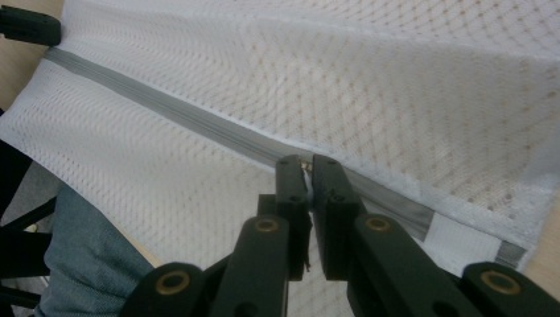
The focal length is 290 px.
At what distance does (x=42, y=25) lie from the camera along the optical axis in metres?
0.26

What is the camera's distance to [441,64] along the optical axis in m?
0.13

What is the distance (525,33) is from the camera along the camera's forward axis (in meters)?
0.12

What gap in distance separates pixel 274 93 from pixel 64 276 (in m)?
0.29

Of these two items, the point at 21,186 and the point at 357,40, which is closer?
the point at 357,40

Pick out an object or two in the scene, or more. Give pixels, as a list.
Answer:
- grey band (164, 110)

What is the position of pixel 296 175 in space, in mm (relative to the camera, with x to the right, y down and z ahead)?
(5, 5, 93)

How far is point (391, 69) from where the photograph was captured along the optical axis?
5.37 inches

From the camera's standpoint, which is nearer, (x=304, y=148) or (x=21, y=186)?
(x=304, y=148)

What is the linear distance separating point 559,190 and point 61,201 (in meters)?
0.39

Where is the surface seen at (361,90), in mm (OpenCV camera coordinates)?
(41, -34, 143)

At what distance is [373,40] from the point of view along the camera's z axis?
14.8 centimetres

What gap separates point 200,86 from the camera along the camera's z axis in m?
0.20

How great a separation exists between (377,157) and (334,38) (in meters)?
0.07

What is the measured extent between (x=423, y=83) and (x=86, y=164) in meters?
0.24

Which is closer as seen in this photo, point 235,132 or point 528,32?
point 528,32

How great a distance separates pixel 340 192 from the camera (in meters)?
0.08

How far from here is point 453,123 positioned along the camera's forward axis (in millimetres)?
112
